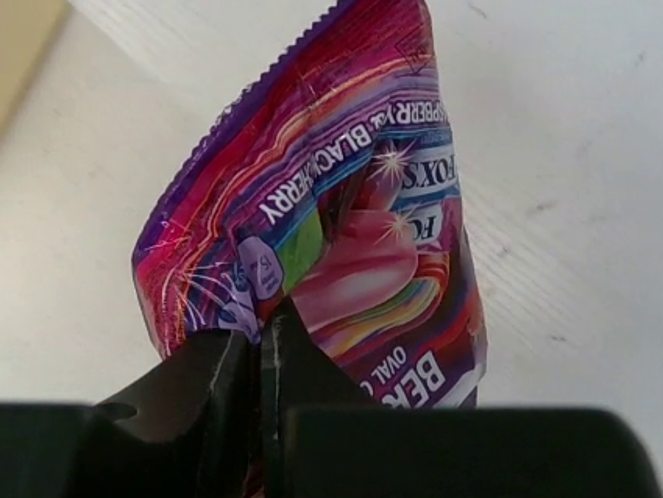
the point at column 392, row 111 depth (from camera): 0.15 metres
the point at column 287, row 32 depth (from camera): 0.31 metres
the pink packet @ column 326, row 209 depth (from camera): 0.14 metres
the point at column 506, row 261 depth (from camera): 0.29 metres
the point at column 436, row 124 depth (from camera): 0.16 metres
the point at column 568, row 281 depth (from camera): 0.29 metres
